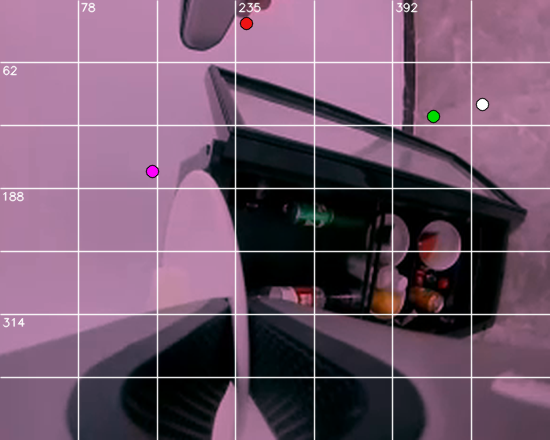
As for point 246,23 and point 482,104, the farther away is point 482,104.
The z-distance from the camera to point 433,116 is 1234 mm.
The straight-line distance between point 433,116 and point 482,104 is 230 mm.
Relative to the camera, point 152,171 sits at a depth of 743 mm.
